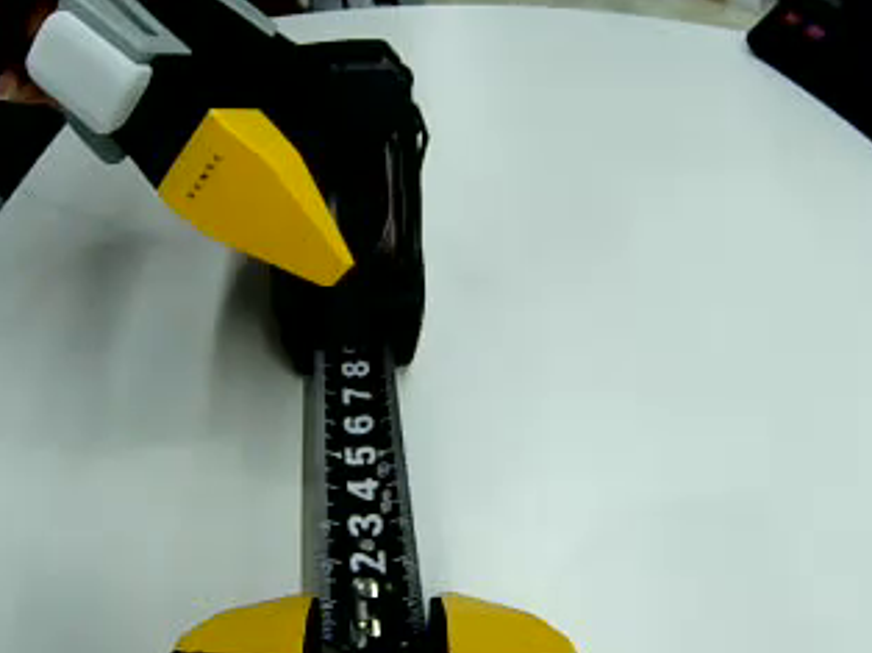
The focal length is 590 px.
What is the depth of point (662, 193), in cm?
26.5
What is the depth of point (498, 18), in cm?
48.4
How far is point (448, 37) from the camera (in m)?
0.444
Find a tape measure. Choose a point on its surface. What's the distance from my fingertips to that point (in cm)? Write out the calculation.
Where the fingertips would meet: at (393, 569), depth ≈ 12.5 cm
Tape measure: at (359, 507), depth ≈ 13.0 cm
Ahead = object depth - fingertip depth = 13.0 - 12.5 = 0.5 cm
Right of the fingertips ≈ -0.8 cm
Down from the fingertips ≈ -1.4 cm
Total distance = √(ahead² + right² + down²) = √(0.5² + (-0.8)² + (-1.4)²) = 1.7 cm
